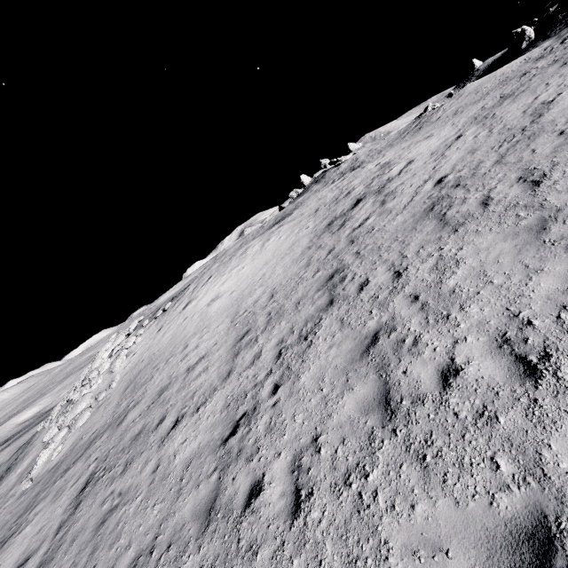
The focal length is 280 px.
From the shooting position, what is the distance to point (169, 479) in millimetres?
7184

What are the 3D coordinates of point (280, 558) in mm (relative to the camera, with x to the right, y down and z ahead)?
(-46, 4035, 4172)

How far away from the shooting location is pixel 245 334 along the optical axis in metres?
11.1

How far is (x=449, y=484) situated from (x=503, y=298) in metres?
3.40

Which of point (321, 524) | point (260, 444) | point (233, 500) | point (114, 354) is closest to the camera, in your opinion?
point (321, 524)

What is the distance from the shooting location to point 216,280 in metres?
18.4

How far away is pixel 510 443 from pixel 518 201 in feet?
20.5

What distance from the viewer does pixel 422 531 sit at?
11.2 ft

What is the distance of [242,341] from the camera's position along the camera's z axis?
35.2 feet

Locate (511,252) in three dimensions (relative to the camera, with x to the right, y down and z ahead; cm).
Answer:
(479, -66, 598)

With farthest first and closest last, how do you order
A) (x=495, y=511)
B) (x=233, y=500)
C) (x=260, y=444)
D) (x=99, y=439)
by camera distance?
(x=99, y=439) > (x=260, y=444) > (x=233, y=500) > (x=495, y=511)

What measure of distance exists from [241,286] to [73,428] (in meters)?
11.5

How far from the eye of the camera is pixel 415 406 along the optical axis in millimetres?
4664

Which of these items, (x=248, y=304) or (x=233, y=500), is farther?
(x=248, y=304)

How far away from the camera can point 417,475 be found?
3.90 metres

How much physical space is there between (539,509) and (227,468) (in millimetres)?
5378

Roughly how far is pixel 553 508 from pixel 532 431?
31.8 inches

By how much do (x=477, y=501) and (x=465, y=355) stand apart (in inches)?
85.4

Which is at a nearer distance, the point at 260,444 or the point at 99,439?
the point at 260,444

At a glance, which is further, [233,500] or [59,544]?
[59,544]

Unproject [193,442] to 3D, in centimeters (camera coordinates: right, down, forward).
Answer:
(-246, 433, 775)

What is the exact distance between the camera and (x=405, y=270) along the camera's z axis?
793 centimetres

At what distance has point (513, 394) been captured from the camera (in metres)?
3.93
